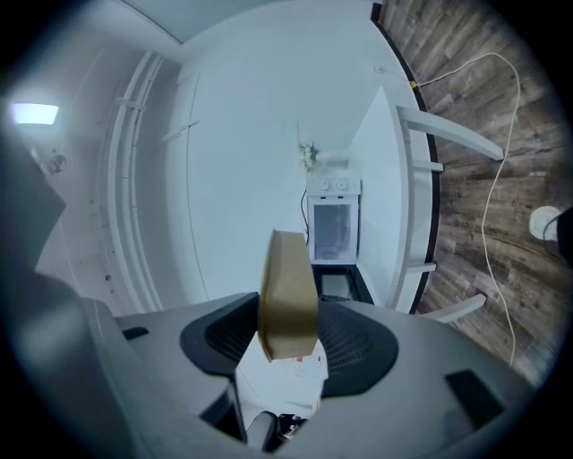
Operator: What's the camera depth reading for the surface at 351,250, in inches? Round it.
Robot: 27 inches
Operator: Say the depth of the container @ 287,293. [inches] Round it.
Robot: 4 inches
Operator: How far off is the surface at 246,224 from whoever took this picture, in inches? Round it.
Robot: 45 inches
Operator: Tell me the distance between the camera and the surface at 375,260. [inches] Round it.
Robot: 18 inches
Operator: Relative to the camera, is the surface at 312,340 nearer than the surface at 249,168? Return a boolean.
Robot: true
